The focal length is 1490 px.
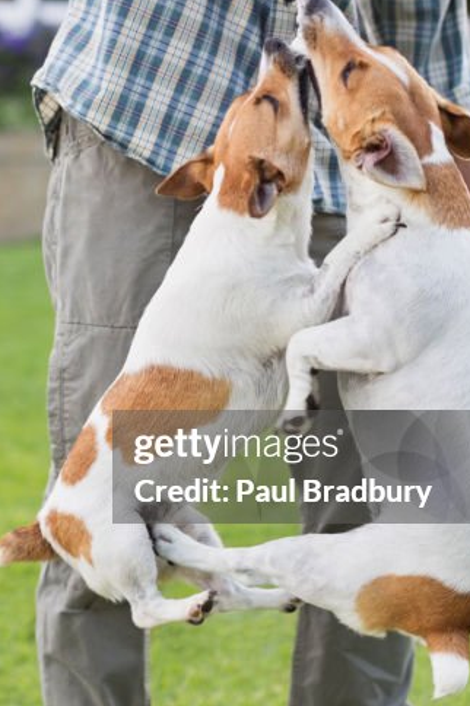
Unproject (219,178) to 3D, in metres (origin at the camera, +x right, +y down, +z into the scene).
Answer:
(-0.02, -0.22, 1.90)

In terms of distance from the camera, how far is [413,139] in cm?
186

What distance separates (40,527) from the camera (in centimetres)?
206

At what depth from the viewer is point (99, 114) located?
2.21 meters

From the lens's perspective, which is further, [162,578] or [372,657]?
[372,657]

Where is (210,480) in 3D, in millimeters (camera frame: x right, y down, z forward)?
(-32, 167, 1982)

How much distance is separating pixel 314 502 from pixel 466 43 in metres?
0.83

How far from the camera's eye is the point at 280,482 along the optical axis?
2227 mm

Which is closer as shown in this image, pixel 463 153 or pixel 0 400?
pixel 463 153

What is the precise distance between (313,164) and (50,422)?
0.66 m

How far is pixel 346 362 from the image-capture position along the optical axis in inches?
70.6

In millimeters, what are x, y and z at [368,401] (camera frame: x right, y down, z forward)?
(167, 60, 1879)

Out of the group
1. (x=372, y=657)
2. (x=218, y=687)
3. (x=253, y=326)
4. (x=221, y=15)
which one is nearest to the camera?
(x=253, y=326)

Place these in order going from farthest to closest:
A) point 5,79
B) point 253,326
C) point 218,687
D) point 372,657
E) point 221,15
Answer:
point 5,79 > point 218,687 > point 372,657 > point 221,15 > point 253,326

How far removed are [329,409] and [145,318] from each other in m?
0.38

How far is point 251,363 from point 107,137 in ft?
1.65

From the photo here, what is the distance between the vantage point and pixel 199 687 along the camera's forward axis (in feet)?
11.0

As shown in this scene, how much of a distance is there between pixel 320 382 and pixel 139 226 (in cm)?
47

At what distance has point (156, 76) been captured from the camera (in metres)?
2.20

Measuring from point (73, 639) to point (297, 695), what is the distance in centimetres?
49

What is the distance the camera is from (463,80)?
258 centimetres

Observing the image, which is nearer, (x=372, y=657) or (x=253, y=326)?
(x=253, y=326)

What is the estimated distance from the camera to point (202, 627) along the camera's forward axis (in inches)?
144
